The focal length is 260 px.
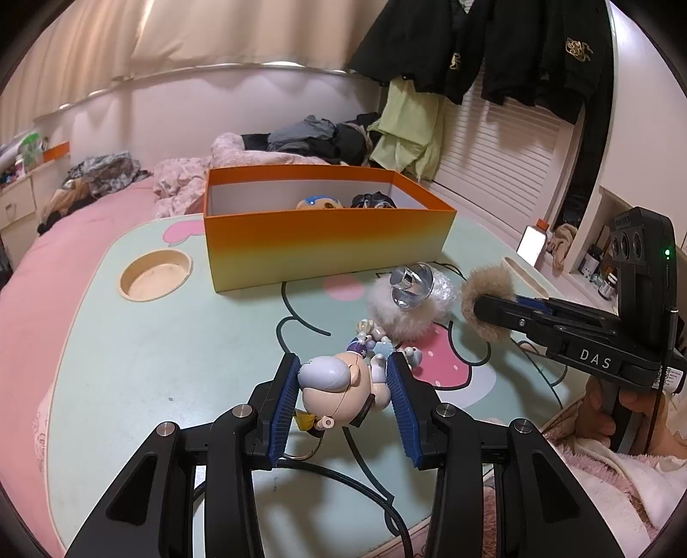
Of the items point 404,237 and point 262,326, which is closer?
point 262,326

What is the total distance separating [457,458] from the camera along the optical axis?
0.052m

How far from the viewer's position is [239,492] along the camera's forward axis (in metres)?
0.043

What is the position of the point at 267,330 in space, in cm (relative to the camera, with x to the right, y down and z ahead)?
(-5.3, 2.7, 17.9)

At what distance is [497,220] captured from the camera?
0.851m

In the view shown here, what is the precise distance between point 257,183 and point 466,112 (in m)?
1.019

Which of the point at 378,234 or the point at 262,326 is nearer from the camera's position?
the point at 262,326

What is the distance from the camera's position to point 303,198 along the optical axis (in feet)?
0.987

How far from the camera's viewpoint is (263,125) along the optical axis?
3.783ft

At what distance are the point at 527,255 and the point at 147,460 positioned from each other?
88.2cm

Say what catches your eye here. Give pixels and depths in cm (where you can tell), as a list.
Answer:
- mint-green table (172,344): 15.2 cm
- small figurine (333,384): 9.4 cm
- orange box (326,241): 20.7 cm
- black cable (366,490)

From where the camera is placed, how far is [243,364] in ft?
0.506

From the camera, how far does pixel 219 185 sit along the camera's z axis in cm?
24.6

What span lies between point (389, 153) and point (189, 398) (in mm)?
1231

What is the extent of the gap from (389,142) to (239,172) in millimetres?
1048

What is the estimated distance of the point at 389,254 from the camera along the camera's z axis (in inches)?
9.77

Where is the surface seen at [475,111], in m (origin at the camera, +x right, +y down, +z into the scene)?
(0.524, -0.718, 0.774)

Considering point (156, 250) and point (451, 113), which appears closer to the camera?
point (156, 250)
